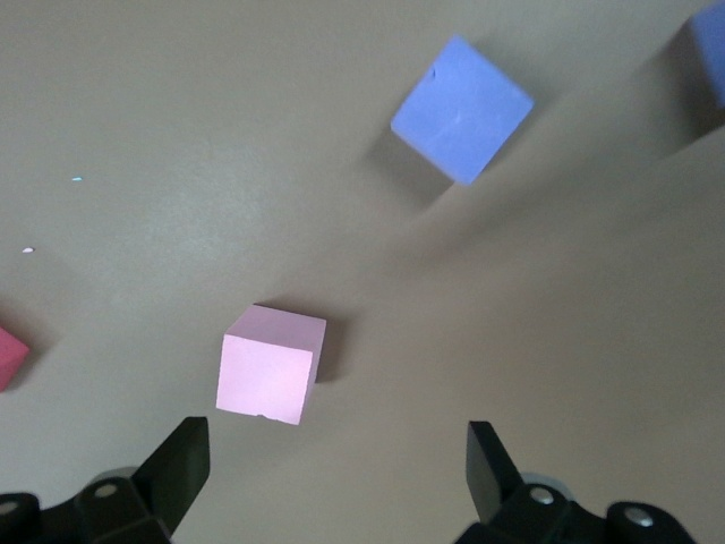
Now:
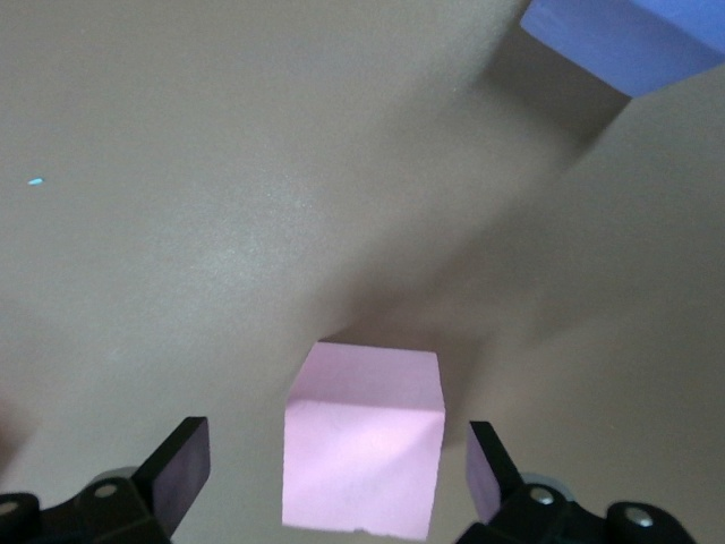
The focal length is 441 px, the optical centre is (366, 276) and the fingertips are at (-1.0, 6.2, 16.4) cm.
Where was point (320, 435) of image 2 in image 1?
[242, 358]
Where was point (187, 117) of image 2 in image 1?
[181, 151]
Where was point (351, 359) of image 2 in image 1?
[271, 317]
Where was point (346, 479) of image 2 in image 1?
[255, 385]
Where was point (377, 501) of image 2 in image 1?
[272, 399]
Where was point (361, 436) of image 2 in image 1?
[266, 361]
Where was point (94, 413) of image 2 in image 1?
[100, 335]
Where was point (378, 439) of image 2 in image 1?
[276, 364]
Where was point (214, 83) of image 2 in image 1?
[201, 133]
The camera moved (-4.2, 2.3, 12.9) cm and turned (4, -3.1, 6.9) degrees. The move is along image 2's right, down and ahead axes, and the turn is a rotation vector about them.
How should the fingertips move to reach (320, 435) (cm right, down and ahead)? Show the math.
Match in image 1: (242, 358)
Lens distortion: small
Without the rotation = (242, 358) rotated by (-4, 3.1, -6.9) degrees = (278, 402)
Parallax in x = 278 − 320 = -42 px
Pixels from centre = 278 − 366 = -88 px
Depth = (focal length × move right − pixels from centre × move ahead) / parallax = (441 × (-4.2) − (-88) × 12.9) / (-42) = (-1852.2 − (-1135.2)) / (-42) = -717 / (-42) = 17.1 cm
Right of the camera = (x − centre x) × depth / focal length = (320 − 366) × 17.1 / 441 = -1.8 cm
Down from the camera = (y − centre y) × depth / focal length = (435 − 276) × 17.1 / 441 = 6.2 cm
Offset = (right, down, depth) − fingertips = (-1.8, 6.2, 17.1) − (-1.0, 6.2, 16.4) = (-0.8, 0.0, 0.7) cm
Between the fingers? yes
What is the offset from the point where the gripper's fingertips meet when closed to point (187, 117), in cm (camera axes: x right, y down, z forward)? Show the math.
Match in image 1: (181, 151)
Lens distortion: small
Without the rotation = (181, 151) rotated by (-4, 3.1, -6.9) degrees = (200, 207)
Parallax in y = 207 − 117 = 90 px
Pixels from centre = 207 − 276 = -69 px
Depth = (focal length × move down − pixels from centre × move ahead) / parallax = (441 × 2.3 − (-69) × 12.9) / 90 = (1014.3 − (-890.1)) / 90 = 1904.4 / 90 = 21.2 cm
Right of the camera = (x − centre x) × depth / focal length = (187 − 366) × 21.2 / 441 = -8.6 cm
Down from the camera = (y − centre y) × depth / focal length = (117 − 276) × 21.2 / 441 = -7.6 cm
Offset = (right, down, depth) − fingertips = (-8.6, -7.6, 21.2) − (-1.0, 6.2, 16.4) = (-7.6, -13.8, 4.8) cm
Between the fingers? no
